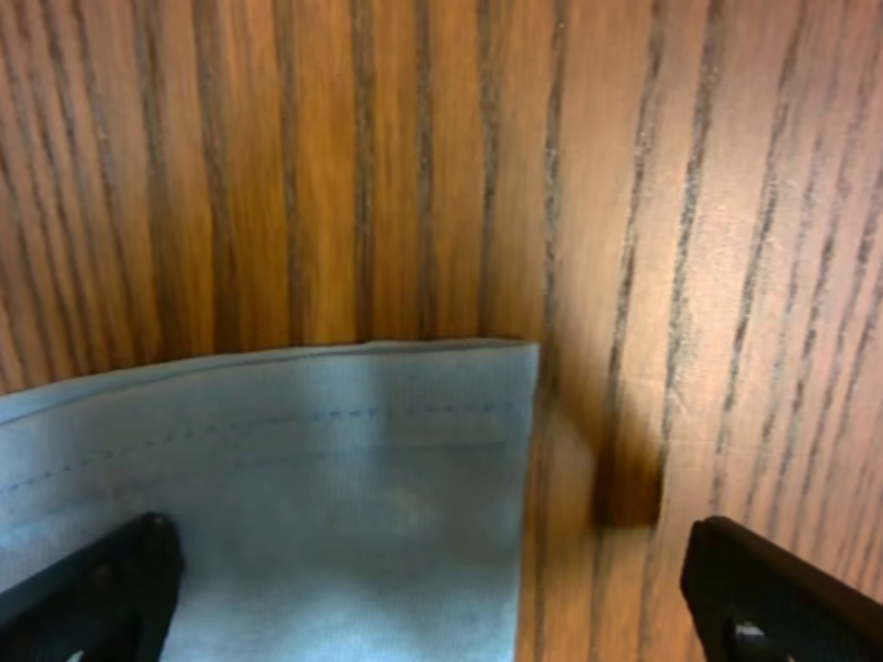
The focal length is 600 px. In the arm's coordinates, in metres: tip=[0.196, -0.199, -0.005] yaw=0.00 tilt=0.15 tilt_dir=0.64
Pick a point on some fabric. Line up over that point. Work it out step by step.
Fabric: at (328, 460)
Where the gripper would land: (425, 525)
Gap right in the picture: about -0.015 m
Gap up in the picture: about 0.013 m
Picture right, in the arm's axes = (cos(yaw), sin(yaw)) = (cos(0.00), sin(0.00)) = (1.000, 0.000)
Picture up, in the arm's axes = (-sin(yaw), cos(yaw)) = (0.000, 1.000)
Move = gap right * picture right + gap up * picture up = -0.015 * (1.000, 0.000) + 0.013 * (0.000, 1.000) = (-0.015, 0.013) m
Target = tip + move = (0.196, -0.199) + (-0.015, 0.013) = (0.181, -0.186) m
Length of the move = sqrt((-0.015)^2 + 0.013^2) = 0.01985 m
Lined up before moving (within 0.02 m)? 0.01985 < 0.02, so yes
